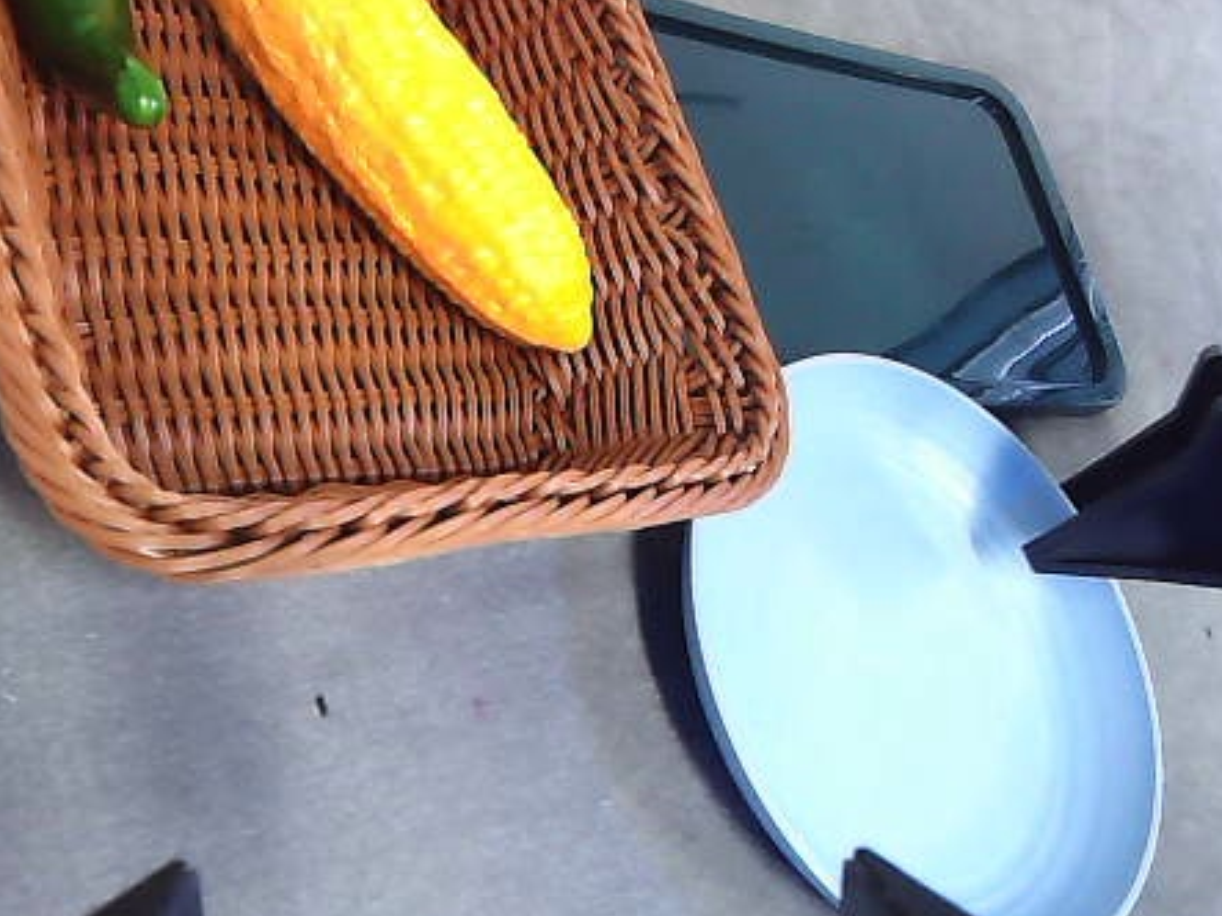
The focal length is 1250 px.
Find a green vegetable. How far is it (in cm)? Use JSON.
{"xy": [78, 6], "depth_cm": 28.5}
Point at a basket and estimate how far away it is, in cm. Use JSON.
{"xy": [426, 489], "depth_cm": 26.0}
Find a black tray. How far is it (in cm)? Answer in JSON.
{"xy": [862, 188], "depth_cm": 49.5}
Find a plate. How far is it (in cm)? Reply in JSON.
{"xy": [919, 671], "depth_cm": 41.7}
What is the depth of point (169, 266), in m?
0.306
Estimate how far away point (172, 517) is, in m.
0.228
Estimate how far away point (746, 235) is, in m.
0.445
